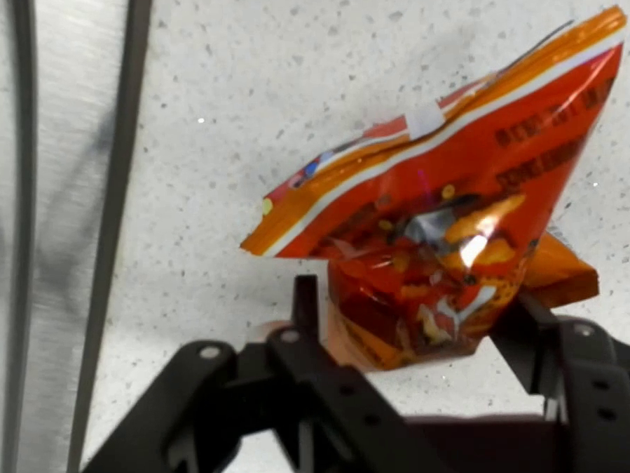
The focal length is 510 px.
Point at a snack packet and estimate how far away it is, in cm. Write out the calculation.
Location: (422, 202)
Opposite edges: (421, 108), (516, 292)
Span in the image = sqrt((516 - 421)^2 + (292 - 108)^2) = 207 px
True span: about 5.6 cm
Distance = focal length * true span / span in the image = 510 * 5.6 / 207 = 13.8 cm
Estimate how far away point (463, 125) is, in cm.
12.8
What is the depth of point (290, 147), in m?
0.184
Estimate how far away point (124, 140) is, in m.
0.178
